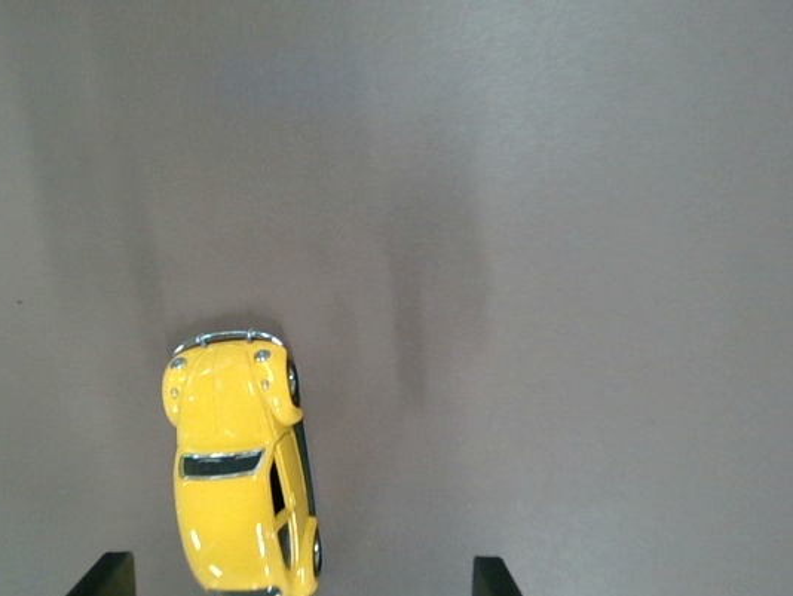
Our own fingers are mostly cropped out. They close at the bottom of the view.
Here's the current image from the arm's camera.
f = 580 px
Ignoring sideways offset, the yellow car is ahead of the fingertips along the approach axis by 0.9 inches.
To aim the arm at the yellow car, jog it 0.9 inches left and 0.3 inches up.
